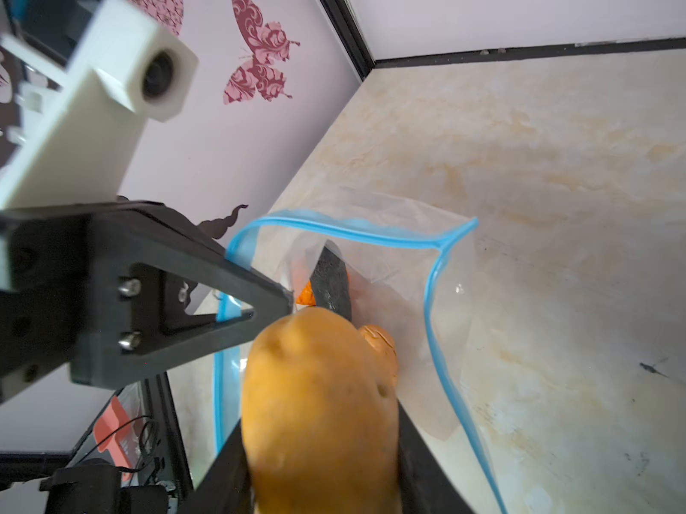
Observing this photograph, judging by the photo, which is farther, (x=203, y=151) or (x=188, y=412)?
(x=203, y=151)

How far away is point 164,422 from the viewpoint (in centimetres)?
45.9

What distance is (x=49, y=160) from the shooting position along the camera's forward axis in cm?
9.6

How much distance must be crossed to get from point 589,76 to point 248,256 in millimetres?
434

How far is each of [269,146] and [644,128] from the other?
1.807ft

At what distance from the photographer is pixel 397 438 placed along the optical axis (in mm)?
75

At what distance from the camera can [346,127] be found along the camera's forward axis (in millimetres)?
563

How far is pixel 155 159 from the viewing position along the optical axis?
1.582 feet

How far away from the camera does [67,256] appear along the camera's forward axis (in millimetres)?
93

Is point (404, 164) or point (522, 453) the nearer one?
point (522, 453)

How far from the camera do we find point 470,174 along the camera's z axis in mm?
368

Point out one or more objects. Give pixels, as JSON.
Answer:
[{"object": "blue zipper", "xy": [368, 234]}]

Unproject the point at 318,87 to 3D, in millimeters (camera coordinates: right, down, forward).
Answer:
(-55, -349, 615)

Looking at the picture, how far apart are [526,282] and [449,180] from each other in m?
0.152

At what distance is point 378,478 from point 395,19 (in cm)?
65.2

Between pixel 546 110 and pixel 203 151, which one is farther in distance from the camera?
pixel 203 151

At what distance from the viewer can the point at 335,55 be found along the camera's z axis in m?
0.610

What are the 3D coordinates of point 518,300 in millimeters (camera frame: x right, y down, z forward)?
(162, 37, 283)
